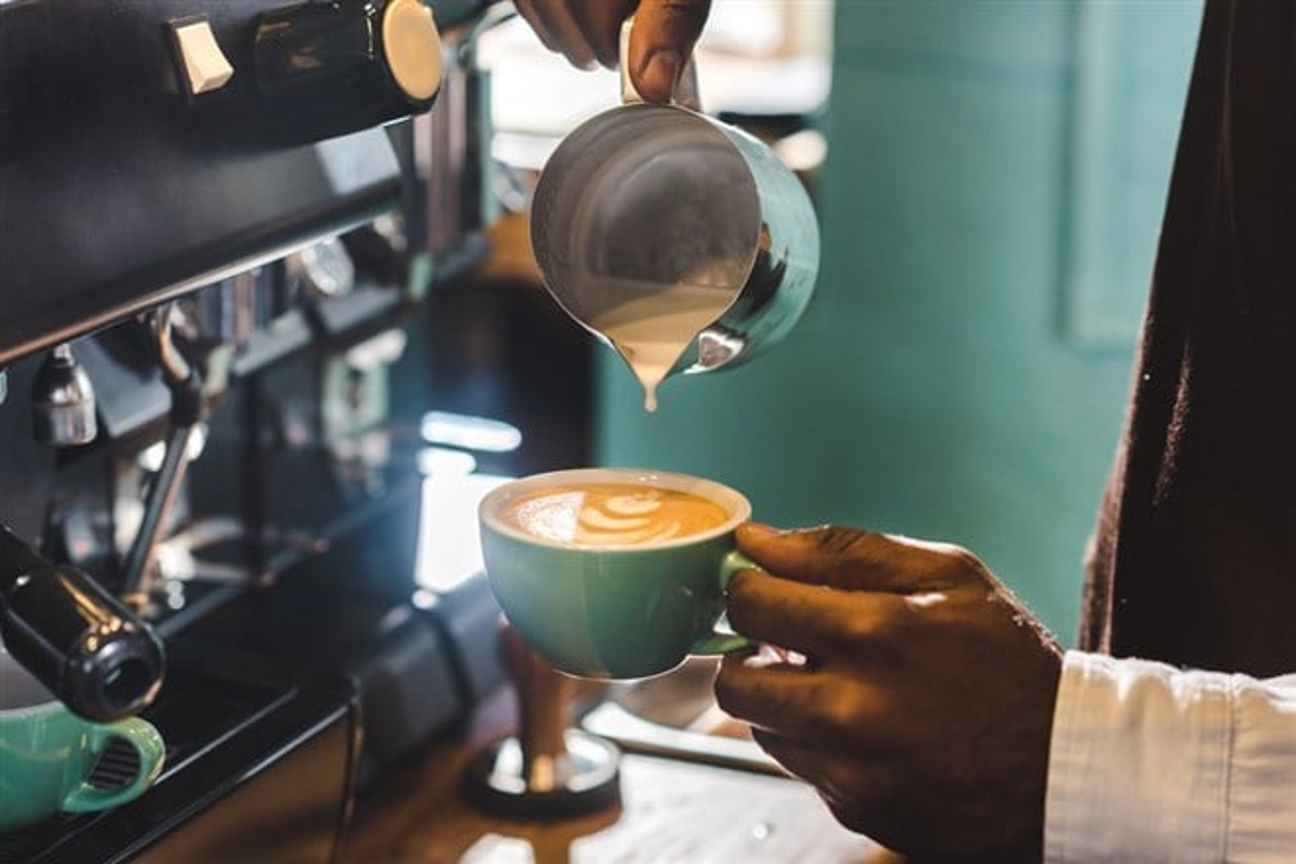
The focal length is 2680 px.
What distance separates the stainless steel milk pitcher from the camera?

1038mm

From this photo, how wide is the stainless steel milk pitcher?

95mm

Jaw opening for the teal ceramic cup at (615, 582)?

81mm

